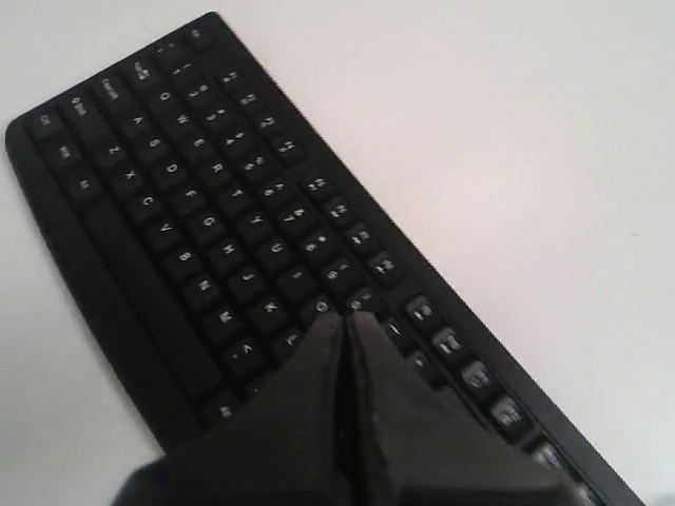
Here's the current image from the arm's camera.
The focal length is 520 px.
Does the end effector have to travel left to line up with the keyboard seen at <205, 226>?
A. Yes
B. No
A.

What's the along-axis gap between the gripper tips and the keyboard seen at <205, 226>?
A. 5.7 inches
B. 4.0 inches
A.

